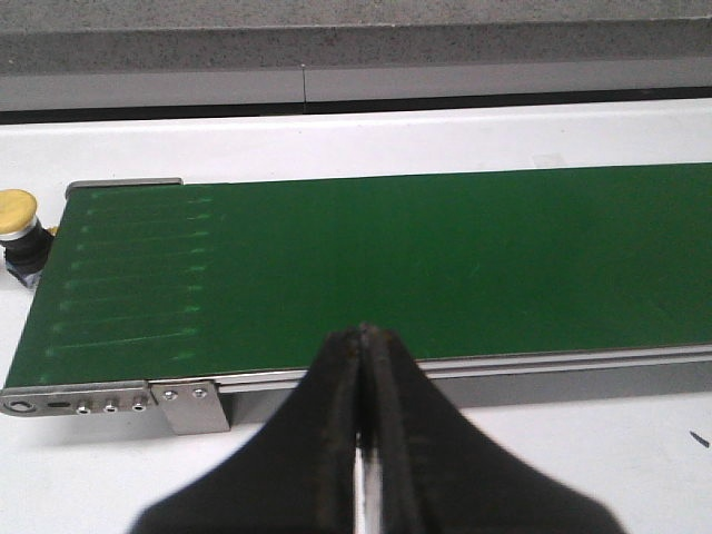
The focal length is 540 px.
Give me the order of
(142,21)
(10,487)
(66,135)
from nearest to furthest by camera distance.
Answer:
1. (10,487)
2. (142,21)
3. (66,135)

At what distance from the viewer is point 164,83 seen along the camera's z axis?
50.7 cm

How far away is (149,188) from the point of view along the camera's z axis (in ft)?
1.249

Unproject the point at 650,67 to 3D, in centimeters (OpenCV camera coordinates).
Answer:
(28.2, -16.9, 53.0)

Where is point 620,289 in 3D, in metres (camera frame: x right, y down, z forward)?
(0.160, 0.029, 0.335)

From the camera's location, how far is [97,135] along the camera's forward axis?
20.21 inches

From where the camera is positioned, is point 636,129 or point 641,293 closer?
point 641,293

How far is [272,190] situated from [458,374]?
17.7cm

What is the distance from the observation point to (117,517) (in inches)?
12.17

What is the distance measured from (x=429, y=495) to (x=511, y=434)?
316mm

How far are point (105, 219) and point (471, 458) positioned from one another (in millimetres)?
348

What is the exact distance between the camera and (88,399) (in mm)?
289

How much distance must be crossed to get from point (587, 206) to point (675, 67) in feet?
0.837

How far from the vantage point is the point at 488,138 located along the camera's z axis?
0.528 metres

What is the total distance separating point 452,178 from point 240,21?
0.231m

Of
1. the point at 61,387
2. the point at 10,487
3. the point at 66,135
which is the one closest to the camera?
the point at 61,387

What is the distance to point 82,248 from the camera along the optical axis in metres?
0.347

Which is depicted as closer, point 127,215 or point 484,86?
point 127,215

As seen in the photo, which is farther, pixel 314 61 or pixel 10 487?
pixel 314 61

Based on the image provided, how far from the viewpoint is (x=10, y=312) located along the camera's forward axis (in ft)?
1.298

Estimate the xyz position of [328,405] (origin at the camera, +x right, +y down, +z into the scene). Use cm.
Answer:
(-0.4, 2.5, 8.2)

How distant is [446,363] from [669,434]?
16.5 centimetres

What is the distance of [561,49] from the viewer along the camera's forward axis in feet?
1.655
